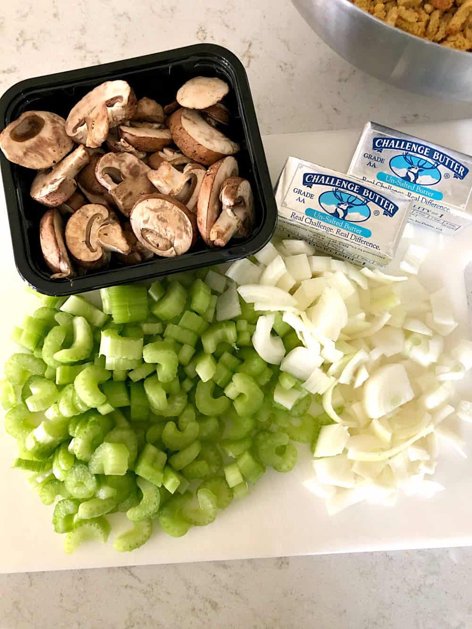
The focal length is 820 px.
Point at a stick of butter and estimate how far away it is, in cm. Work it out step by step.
Pixel: (340, 213)
Edges: (275, 186), (399, 240)
Span in the image = √((399 - 275)² + (240 - 186)²) = 135 px
Physical span ≈ 8.0 cm
Distance from the camera = focal length · physical span / span in the image = 820 · 8.0 / 135 = 48.6 cm
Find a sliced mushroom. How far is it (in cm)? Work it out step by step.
Pixel: (213, 195)
Edges: (201, 236), (225, 157)
Span in the image = √((225 - 201)² + (236 - 157)²) = 83 px
Physical span ≈ 4.7 cm
Distance from the camera = focal length · physical span / span in the image = 820 · 4.7 / 83 = 46.4 cm
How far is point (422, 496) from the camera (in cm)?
50.8
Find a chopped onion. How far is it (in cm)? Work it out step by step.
Pixel: (267, 341)
Edges: (260, 316), (274, 364)
Span in the image = √((274 - 260)² + (364 - 316)²) = 50 px
Physical span ≈ 3.0 cm
Distance from the camera = focal length · physical span / span in the image = 820 · 3.0 / 50 = 49.2 cm
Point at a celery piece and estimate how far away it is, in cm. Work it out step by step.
Pixel: (84, 311)
Edges: (65, 301), (105, 321)
Span in the image = √((105 - 65)² + (321 - 301)²) = 45 px
Physical span ≈ 2.8 cm
Distance from the camera = focal length · physical span / span in the image = 820 · 2.8 / 45 = 51.0 cm
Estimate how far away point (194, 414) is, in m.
0.499
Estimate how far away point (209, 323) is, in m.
0.513
